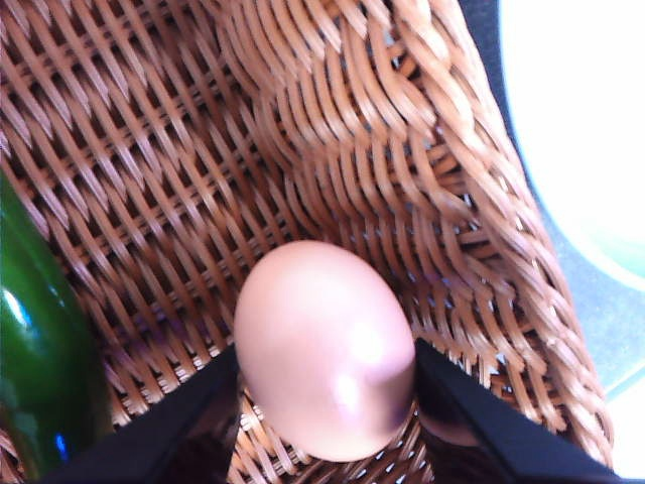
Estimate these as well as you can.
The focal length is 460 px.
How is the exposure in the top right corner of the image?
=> Overexposed, nearly pure white
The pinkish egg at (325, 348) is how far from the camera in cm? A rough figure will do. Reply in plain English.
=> Its depth is about 10 cm.
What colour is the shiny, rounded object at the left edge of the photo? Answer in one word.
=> Green
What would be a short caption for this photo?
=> Gripper at an egg in a wicker basket
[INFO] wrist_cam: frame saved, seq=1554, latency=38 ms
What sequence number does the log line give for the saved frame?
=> 1554
